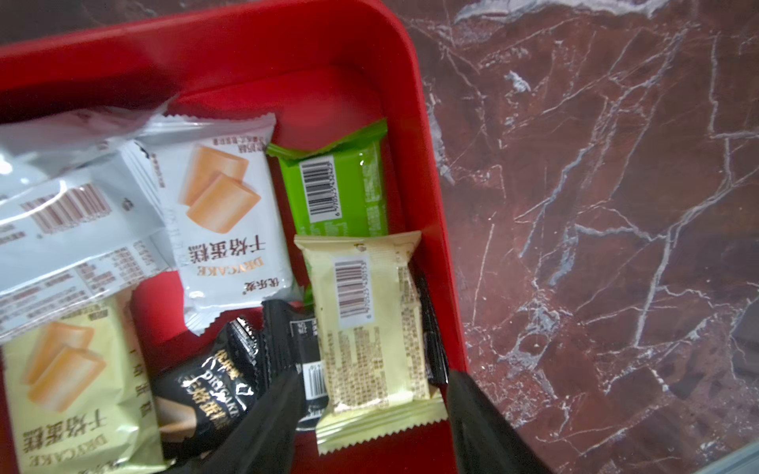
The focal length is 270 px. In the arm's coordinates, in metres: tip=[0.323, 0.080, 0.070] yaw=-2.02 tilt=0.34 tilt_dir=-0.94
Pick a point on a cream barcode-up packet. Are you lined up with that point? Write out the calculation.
Cream barcode-up packet: at (369, 320)
Going straight down, the gripper lands at: (369, 365)
Gap right in the image ~ 0.000 m
Gap up in the image ~ 0.016 m
Image right, in the arm's axes = (cos(yaw), sin(yaw)) = (cos(-2.02), sin(-2.02)) = (-0.434, -0.901)
Image up, in the arm's axes = (-sin(yaw), cos(yaw)) = (0.901, -0.434)
Move = gap right * image right + gap up * image up = 0.000 * (-0.434, -0.901) + 0.016 * (0.901, -0.434) = (0.014, -0.007) m
Target = tip + move = (0.323, 0.080) + (0.014, -0.007) = (0.337, 0.073) m
Length of the move = sqrt(0.014**2 + (-0.007)**2) = 0.016 m
Lined up (within 0.02 m)? 0.016 < 0.02, so yes
